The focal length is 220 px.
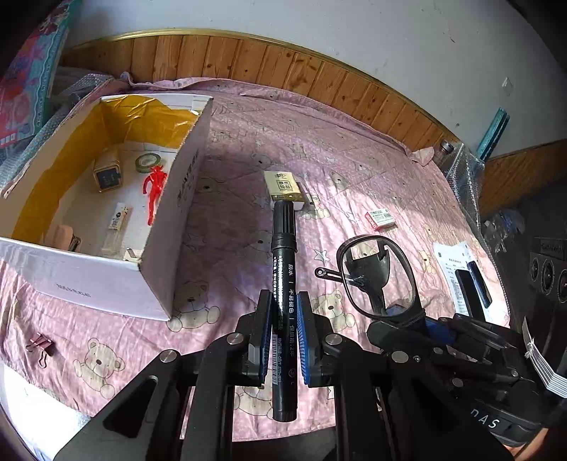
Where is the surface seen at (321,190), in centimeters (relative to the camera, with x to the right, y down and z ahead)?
(7.5, -9.4, 40.8)

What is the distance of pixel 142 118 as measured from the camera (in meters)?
0.262

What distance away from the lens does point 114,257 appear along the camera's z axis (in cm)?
20.8

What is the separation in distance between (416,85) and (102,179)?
1.042 meters

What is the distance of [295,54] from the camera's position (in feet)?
1.633

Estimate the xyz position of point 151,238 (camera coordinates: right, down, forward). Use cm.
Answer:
(-8.5, -0.1, 12.3)

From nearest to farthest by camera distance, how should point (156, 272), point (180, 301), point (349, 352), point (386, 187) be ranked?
point (349, 352) < point (156, 272) < point (180, 301) < point (386, 187)

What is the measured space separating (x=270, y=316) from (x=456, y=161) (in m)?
1.209

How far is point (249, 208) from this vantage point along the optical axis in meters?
0.321

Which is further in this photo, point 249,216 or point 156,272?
point 249,216

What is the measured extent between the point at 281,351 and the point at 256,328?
0.028 m

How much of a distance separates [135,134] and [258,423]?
449mm

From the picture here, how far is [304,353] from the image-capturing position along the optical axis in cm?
7.6

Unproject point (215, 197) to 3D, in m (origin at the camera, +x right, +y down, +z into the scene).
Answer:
(-0.102, -0.064, 0.314)

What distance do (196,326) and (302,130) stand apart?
55.1 cm

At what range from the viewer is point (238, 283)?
246 mm

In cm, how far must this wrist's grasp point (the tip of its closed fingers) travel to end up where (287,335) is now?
3.0

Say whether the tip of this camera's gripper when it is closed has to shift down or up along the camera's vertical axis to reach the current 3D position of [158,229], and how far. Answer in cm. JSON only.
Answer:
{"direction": "up", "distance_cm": 4.2}

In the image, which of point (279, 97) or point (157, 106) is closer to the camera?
point (157, 106)

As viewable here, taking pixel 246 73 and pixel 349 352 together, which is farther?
pixel 246 73

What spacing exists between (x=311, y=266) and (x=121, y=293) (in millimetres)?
233

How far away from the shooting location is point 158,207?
0.131m

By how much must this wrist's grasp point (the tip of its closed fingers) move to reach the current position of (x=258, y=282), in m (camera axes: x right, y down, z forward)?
(-0.029, 0.016, 0.125)

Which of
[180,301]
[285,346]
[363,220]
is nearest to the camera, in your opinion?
[285,346]

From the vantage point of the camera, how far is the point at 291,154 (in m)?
0.452

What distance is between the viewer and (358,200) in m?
0.427

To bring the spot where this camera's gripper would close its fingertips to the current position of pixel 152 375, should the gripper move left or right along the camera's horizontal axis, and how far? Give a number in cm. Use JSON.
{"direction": "left", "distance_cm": 4.5}
